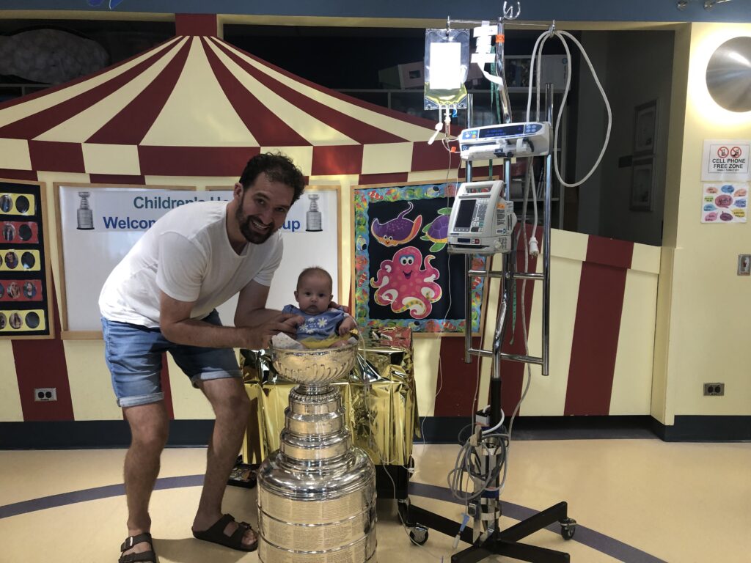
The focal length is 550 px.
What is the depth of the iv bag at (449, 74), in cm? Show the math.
Endpoints: (446, 29), (445, 108)
Physical size ≈ 32.8 cm
Size in the image = √((446 − 445)² + (108 − 29)²) = 79 px
Distance = focal length × physical size ÷ size in the image = 550 × 32.8 ÷ 79 = 228.4 cm
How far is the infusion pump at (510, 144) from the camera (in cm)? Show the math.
Endpoints: (458, 144), (551, 137)
Physical size ≈ 31.1 cm
Size in the image = √((551 − 458)² + (144 − 137)²) = 93 px
Distance = focal length × physical size ÷ size in the image = 550 × 31.1 ÷ 93 = 183.9 cm
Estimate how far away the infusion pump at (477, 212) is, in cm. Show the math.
Endpoints: (482, 181), (482, 255)
Physical size ≈ 25.2 cm
Size in the image = 255 − 181 = 74 px
Distance = focal length × physical size ÷ size in the image = 550 × 25.2 ÷ 74 = 187.3 cm
